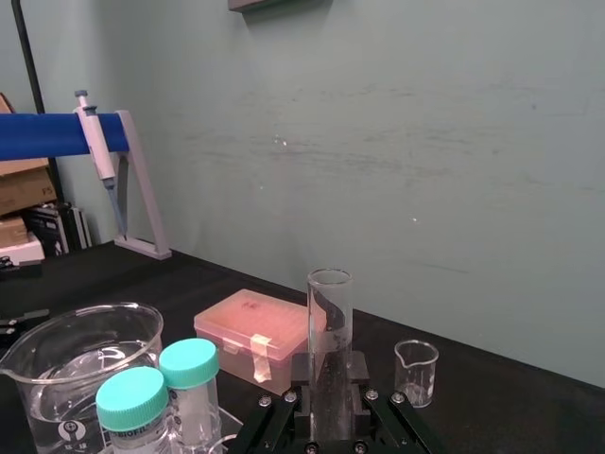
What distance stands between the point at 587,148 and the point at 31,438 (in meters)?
0.75

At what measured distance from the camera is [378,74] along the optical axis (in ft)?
2.28

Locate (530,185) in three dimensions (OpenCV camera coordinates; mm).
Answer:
(362, -76, 595)

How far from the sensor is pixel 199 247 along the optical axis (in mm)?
1180

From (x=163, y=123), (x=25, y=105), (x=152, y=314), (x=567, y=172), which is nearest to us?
(x=152, y=314)

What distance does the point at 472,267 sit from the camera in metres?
0.69

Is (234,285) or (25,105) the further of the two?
(25,105)

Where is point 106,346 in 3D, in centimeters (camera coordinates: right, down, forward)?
(-15.4, 8.8, 28.5)

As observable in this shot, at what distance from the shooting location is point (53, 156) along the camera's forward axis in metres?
0.58

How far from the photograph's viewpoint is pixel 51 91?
1509 millimetres

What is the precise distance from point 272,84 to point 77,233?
1.20 meters

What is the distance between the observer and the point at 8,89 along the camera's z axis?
180.0 cm

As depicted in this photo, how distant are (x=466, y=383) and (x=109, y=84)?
53.90 inches

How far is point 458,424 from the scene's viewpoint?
1.061ft

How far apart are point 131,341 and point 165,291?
300 millimetres

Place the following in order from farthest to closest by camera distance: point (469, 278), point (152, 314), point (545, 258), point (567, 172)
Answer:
point (469, 278)
point (545, 258)
point (567, 172)
point (152, 314)

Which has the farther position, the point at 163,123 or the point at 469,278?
the point at 163,123

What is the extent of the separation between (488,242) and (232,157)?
652 mm

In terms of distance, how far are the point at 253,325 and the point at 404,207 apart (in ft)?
1.49

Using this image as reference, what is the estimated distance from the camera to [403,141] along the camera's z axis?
27.57 inches

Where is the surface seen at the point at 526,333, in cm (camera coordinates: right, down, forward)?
(39.2, 17.9, 65.9)

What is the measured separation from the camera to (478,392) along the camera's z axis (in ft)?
1.18

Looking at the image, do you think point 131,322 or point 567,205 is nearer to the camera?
point 131,322
